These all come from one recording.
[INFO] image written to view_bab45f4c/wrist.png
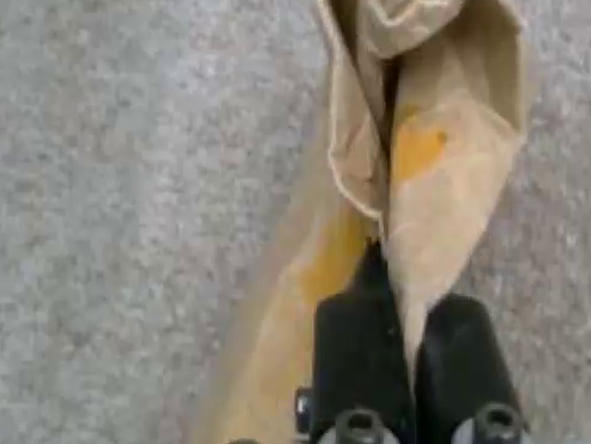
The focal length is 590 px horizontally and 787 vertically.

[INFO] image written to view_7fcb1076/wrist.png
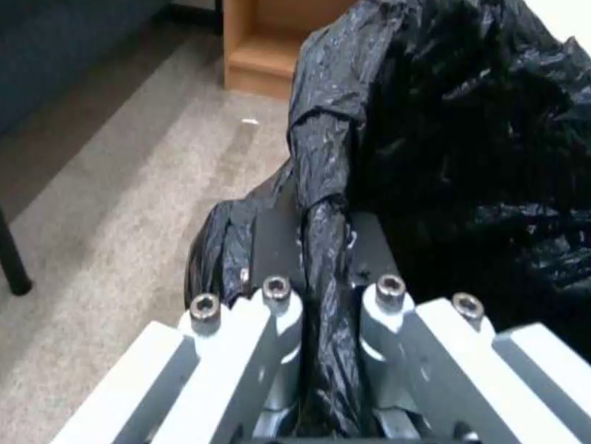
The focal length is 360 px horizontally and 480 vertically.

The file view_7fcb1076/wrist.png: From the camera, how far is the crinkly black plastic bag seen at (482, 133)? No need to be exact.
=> Around 0.18 m.
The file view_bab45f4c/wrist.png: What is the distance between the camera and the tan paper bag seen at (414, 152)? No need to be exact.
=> Around 0.13 m.
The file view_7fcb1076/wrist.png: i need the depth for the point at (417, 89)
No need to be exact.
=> Around 0.15 m.
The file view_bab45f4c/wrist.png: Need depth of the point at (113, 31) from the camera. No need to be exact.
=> Around 0.21 m.
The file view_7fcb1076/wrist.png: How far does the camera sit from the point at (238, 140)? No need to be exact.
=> Around 0.83 m.
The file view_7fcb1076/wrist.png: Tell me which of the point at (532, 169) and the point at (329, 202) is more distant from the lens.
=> The point at (532, 169).
